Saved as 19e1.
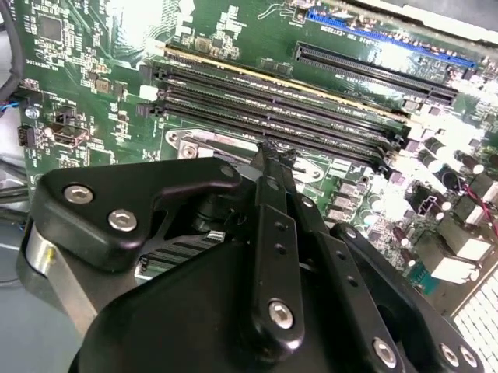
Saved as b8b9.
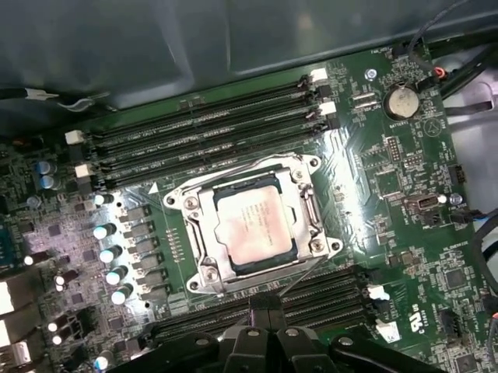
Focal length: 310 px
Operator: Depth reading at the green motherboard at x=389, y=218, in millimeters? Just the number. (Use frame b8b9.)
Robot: 203
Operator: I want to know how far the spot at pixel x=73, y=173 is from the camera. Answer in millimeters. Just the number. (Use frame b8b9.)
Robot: 191
